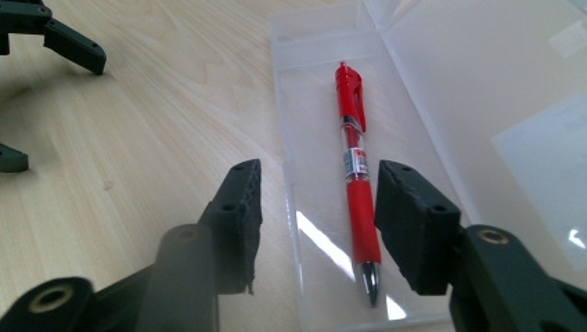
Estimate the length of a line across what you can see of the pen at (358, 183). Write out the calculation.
True size ≈ 1.1 cm
Edges: (347, 185), (369, 183)
Size in pixels = √((369 - 347)² + (185 - 183)²) = 22 px
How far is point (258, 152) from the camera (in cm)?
17.3
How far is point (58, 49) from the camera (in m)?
0.220
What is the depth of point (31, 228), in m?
0.159
